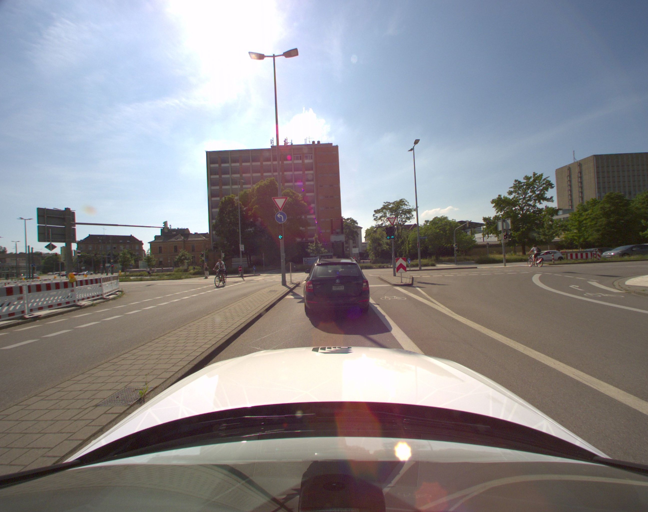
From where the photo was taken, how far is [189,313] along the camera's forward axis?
277 inches

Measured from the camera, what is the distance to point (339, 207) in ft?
259

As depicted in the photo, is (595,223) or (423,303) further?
(595,223)

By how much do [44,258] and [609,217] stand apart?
380ft

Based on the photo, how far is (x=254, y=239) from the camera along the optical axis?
48.0 m

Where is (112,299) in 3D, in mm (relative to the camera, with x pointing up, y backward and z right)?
(-2246, -12188, -10850)

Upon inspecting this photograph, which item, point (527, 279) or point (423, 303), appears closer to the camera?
point (423, 303)

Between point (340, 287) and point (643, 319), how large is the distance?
21.7 feet

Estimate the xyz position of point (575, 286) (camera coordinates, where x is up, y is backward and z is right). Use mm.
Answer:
(-1270, -9750, 9923)

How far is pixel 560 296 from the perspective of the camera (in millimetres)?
7918

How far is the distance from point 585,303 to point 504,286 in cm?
359

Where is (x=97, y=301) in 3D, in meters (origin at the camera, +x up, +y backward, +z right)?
(-2.13, -11.27, -10.76)

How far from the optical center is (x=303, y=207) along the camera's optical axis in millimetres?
54111

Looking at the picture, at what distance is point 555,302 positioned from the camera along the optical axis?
716cm

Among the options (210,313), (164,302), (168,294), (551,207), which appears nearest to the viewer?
(210,313)

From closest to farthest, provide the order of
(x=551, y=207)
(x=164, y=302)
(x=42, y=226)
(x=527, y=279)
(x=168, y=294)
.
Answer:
(x=164, y=302), (x=527, y=279), (x=168, y=294), (x=42, y=226), (x=551, y=207)

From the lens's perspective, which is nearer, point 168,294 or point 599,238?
point 168,294

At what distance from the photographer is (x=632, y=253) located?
2363 centimetres

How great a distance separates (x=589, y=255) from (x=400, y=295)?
2444 centimetres

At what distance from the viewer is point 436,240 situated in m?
40.4

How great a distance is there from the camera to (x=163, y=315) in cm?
704

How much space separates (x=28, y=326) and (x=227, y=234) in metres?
44.0

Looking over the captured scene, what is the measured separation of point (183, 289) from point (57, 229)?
11918 millimetres
